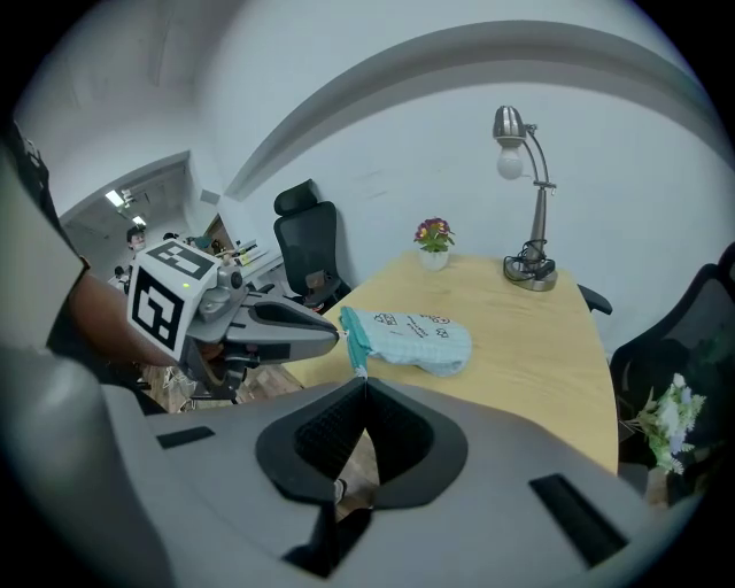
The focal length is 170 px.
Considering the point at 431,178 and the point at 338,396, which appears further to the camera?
the point at 431,178

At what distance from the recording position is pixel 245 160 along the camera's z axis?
929mm

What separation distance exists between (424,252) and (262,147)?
121.9 centimetres

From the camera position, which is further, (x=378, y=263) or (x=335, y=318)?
(x=378, y=263)

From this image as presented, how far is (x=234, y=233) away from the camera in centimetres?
165.7

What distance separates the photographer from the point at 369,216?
87.4 cm

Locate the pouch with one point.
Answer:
[411,338]

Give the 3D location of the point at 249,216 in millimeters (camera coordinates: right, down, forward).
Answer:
(-1249, -821, 1567)

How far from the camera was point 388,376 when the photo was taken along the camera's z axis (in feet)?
0.848

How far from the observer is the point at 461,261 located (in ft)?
1.739

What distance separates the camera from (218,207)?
5.020 feet

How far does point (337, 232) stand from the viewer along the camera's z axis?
106.2 cm

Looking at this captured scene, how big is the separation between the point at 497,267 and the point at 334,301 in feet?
2.364

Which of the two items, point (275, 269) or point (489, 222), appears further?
point (275, 269)

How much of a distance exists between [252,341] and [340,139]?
98.5 centimetres

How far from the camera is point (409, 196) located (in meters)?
0.706

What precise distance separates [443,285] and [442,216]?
1.345 ft

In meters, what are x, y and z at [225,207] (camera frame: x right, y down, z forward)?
(-1.524, -0.929, 1.459)
